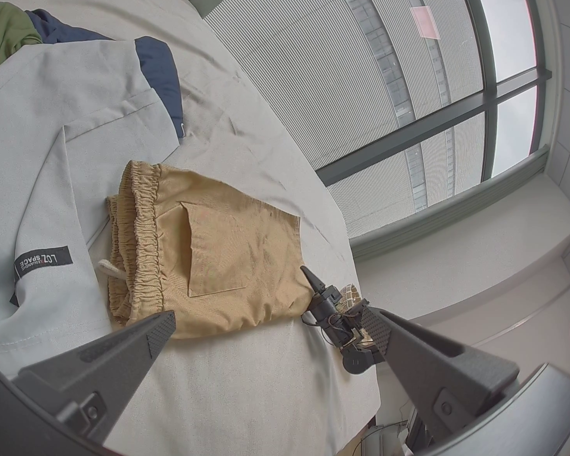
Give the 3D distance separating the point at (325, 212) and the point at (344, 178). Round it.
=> 53 centimeters
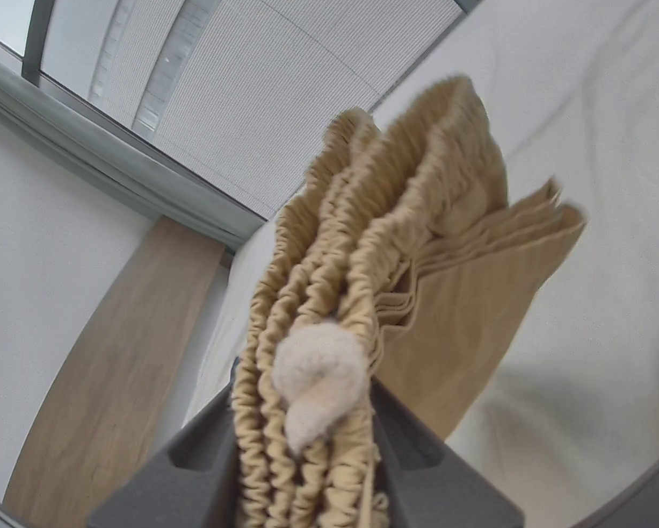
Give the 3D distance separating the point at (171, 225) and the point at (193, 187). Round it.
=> 25 centimeters
